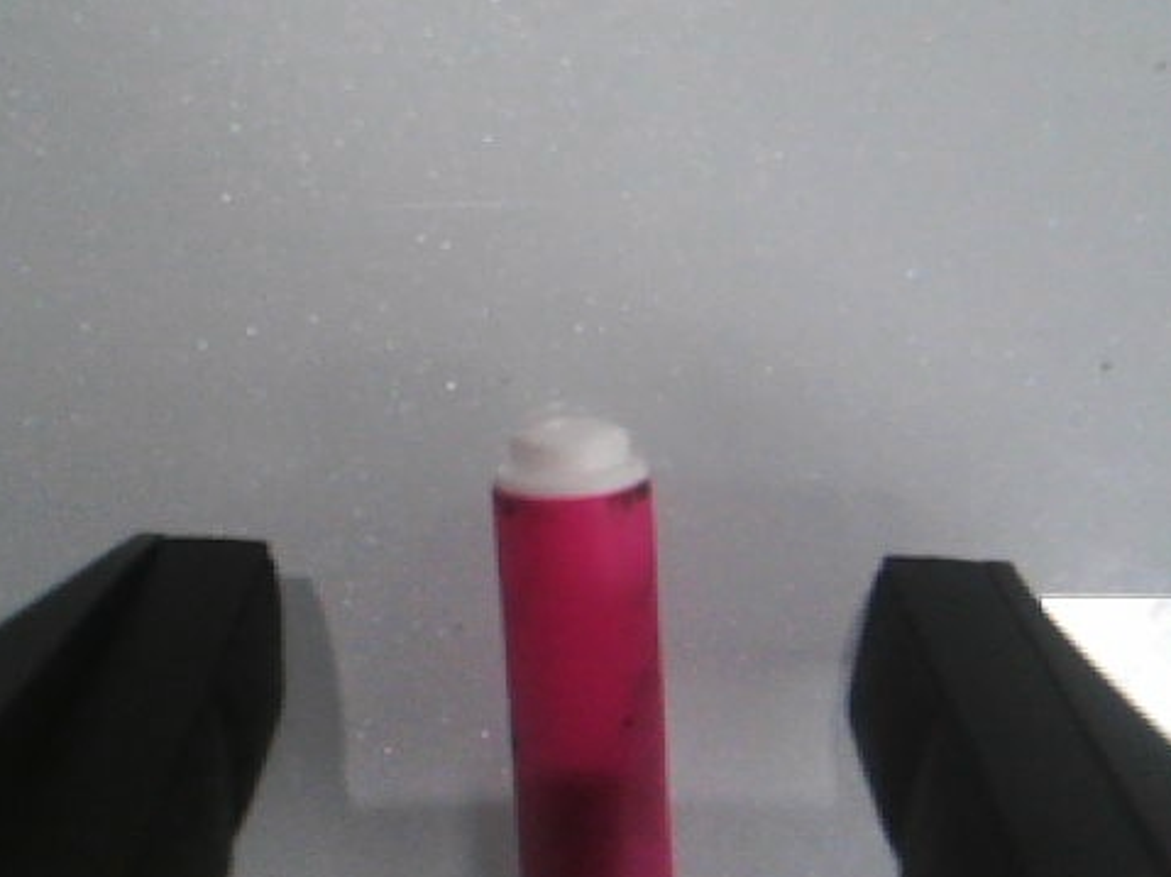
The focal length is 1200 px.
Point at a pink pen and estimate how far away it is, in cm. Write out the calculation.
Location: (570, 497)
Edges: (511, 719), (664, 710)
Apparent size = √((664 - 511)² + (719 - 710)²) = 153 px
Physical size ≈ 1.5 cm
Distance = focal length · physical size / apparent size = 1200 · 1.5 / 153 = 11.8 cm
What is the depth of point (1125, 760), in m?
0.082
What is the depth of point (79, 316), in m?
0.123
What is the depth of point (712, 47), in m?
0.121
